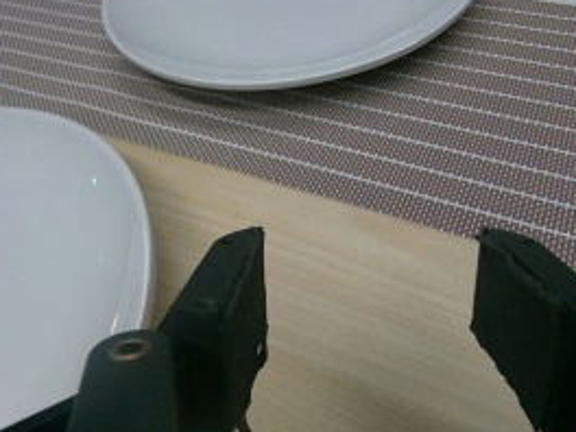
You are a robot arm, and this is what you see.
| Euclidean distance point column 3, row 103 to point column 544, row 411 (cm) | 27.4 |
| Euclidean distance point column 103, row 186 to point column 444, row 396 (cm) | 13.7 |
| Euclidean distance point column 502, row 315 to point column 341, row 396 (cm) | 6.9 |
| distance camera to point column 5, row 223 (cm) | 19.7 |
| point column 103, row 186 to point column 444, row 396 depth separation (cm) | 5.0 |
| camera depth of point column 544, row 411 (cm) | 6.8 |
